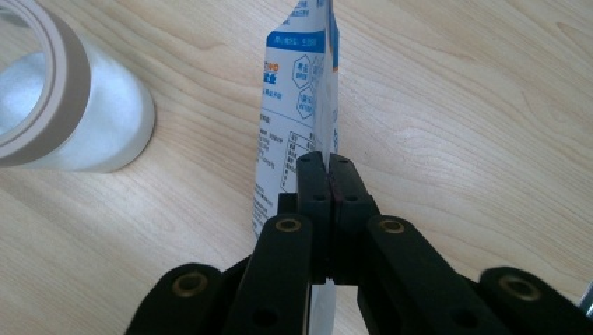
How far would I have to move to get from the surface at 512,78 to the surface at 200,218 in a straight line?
approximately 10.0 inches
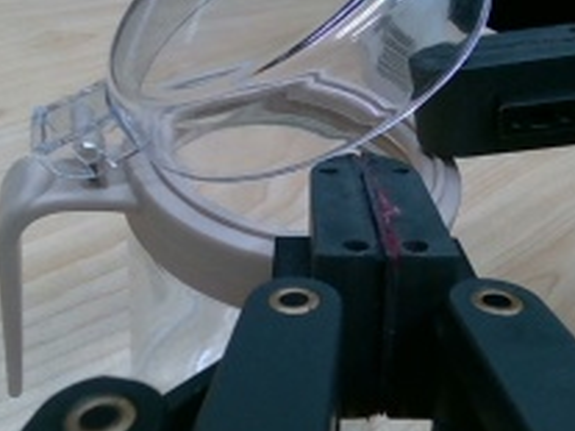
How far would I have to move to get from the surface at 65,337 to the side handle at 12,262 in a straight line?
approximately 3.1 inches
